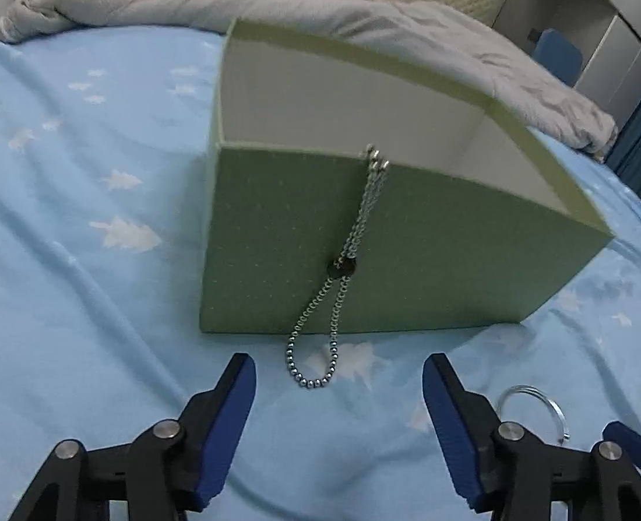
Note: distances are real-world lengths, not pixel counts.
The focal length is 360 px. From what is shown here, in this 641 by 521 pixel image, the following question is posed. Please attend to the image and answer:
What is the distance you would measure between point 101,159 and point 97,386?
174mm

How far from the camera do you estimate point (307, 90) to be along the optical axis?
0.252m

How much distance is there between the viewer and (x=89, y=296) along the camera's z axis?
0.156 meters

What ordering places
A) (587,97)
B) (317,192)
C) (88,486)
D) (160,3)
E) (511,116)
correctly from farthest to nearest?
(587,97), (160,3), (511,116), (317,192), (88,486)

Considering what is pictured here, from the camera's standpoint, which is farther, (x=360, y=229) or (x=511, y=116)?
(x=511, y=116)

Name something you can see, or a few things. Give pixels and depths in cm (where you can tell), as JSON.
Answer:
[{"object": "grey blanket", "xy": [285, 10], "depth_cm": 51.8}, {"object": "silver bead chain", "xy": [343, 287]}, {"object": "green open box", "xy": [401, 252], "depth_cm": 15.0}]

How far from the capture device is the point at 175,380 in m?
0.143

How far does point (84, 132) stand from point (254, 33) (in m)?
0.164

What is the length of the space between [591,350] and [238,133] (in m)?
0.355

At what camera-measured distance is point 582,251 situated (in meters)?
0.180

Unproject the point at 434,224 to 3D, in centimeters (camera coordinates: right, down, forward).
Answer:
(4.7, -1.5, 14.2)

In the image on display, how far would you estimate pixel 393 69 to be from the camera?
9.81 inches

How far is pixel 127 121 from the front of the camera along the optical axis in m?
0.267

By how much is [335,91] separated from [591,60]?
6.420 feet

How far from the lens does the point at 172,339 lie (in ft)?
0.526

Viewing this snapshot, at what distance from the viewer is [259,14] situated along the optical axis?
504mm

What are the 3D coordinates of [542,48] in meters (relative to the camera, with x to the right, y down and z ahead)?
(1.020, -1.006, 1.222)

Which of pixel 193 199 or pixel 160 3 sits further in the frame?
pixel 160 3
